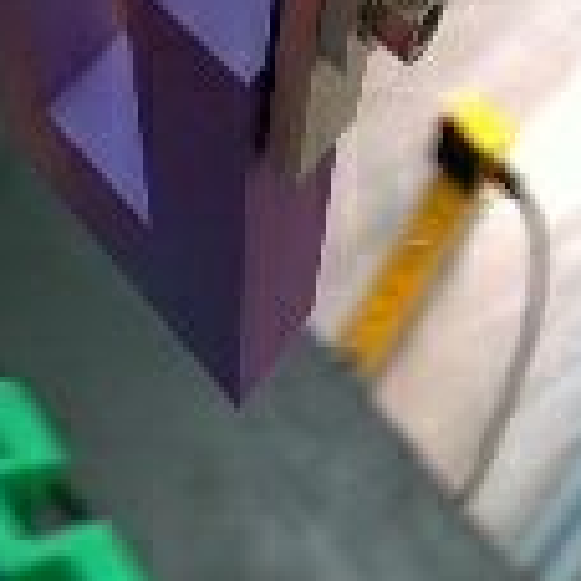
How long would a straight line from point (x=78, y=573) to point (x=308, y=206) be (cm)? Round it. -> 35 cm
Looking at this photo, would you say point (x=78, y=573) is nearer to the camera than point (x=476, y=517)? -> yes
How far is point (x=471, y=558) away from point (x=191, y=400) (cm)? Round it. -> 20 cm
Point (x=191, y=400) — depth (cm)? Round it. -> 58 cm
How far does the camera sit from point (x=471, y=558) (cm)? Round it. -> 56 cm
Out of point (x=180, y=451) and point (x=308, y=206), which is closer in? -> point (x=308, y=206)
